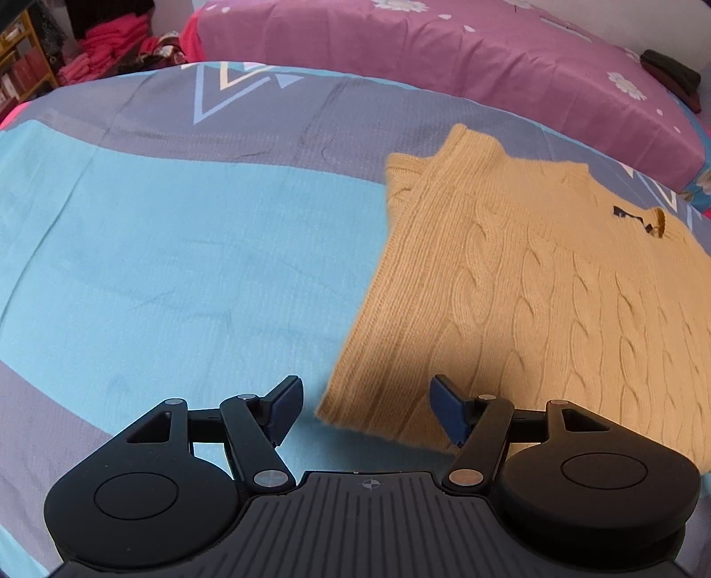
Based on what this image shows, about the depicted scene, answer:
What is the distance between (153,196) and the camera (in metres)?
0.25

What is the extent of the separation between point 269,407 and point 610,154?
0.94m

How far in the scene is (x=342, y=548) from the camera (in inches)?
1.68

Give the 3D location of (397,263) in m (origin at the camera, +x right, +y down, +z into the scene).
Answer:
(0.019, -0.026, 0.220)

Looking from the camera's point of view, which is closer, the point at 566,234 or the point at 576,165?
the point at 566,234

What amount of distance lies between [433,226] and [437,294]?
0.162 ft

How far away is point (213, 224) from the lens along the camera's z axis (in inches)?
9.67

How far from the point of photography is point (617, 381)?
7.73 inches

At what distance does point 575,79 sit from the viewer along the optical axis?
50.8 centimetres

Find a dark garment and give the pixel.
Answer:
(671, 76)

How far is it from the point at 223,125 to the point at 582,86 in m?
0.74

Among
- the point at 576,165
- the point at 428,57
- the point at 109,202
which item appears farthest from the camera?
the point at 428,57

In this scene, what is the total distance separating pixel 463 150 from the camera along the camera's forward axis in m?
0.24

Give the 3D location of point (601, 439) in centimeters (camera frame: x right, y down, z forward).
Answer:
(5.9, 3.5, 6.2)

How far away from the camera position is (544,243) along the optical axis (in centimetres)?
23.3

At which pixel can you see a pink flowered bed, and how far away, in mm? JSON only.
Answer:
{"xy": [445, 58], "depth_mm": 578}

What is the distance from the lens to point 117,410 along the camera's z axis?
182 mm

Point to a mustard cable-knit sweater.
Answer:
[533, 285]

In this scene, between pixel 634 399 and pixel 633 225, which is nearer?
pixel 634 399

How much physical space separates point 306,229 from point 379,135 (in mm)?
124
